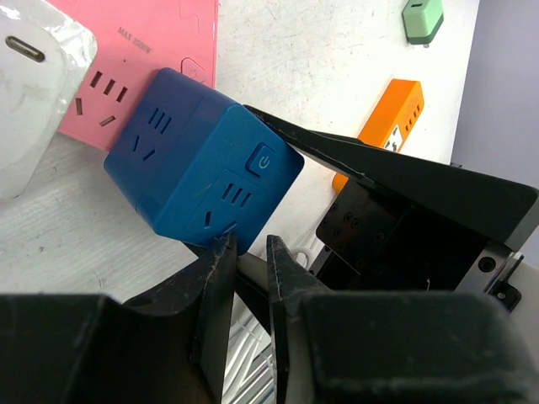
Query: What's the grasp width for the blue plug adapter @ (200, 168) in metres?
Result: Looks like 0.080 m.
Query: What's the z-distance of the pink power strip @ (145, 37) from the camera in metres?
Result: It's 0.148 m away.
Query: Depth-wise, which is further back, the green plug @ (422, 14) or the blue plug adapter @ (200, 168)?
Result: The green plug, by depth.
